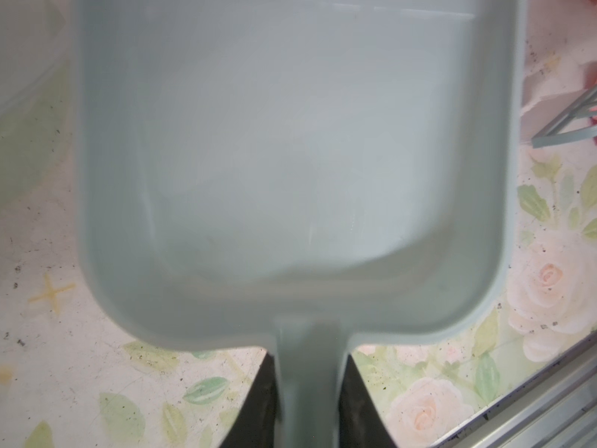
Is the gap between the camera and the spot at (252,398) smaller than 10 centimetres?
yes
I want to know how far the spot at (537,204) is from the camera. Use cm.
~26.6 centimetres
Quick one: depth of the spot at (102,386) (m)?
~0.213 metres
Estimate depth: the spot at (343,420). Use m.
~0.072 metres
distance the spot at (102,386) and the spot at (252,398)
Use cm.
~21.4 centimetres
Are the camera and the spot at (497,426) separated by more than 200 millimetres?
yes
